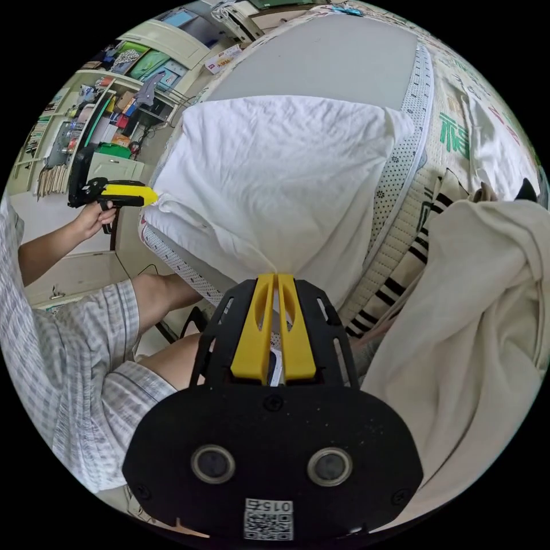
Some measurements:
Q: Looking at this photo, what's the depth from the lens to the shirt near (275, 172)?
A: 7.6 in
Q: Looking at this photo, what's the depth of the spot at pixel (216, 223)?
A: 9.3 in
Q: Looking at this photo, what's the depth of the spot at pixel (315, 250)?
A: 7.5 in
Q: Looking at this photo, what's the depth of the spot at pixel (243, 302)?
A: 3.5 in
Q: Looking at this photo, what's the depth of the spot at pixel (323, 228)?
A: 7.3 in
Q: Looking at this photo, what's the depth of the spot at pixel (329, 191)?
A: 6.9 in
